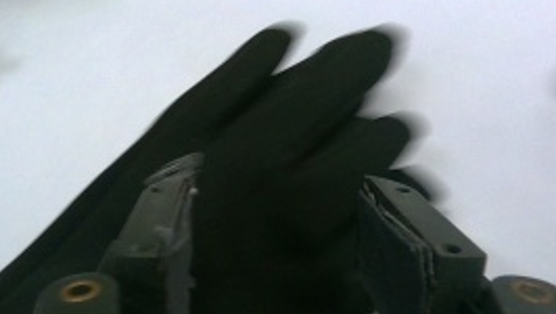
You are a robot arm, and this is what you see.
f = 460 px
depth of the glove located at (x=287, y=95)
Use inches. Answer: about 7.6 in
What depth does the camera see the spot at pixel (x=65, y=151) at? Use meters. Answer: about 0.185 m
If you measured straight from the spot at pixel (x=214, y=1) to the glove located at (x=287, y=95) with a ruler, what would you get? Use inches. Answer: about 3.2 in
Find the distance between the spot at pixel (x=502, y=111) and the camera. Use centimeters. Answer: about 19.5 cm
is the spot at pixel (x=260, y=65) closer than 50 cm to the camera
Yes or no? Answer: yes
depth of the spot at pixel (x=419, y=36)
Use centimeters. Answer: about 22.2 cm
